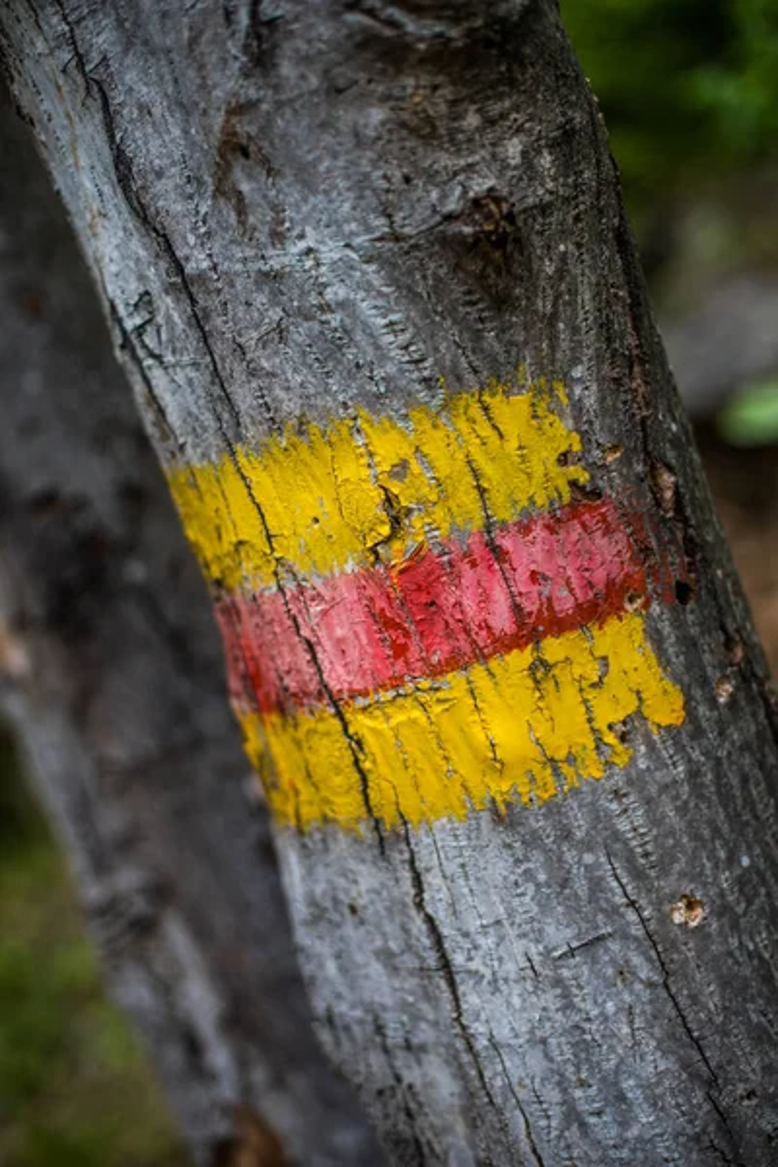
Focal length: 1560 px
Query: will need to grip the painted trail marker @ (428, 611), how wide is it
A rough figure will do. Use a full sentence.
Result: To fit around the painted trail marker @ (428, 611), the fingers should spread 0.11 meters.
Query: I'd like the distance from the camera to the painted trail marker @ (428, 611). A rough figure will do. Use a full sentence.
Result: The depth of the painted trail marker @ (428, 611) is 0.39 meters.
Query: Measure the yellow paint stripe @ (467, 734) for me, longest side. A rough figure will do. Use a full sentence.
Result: Measured end to end, the yellow paint stripe @ (467, 734) is approximately 0.11 meters.
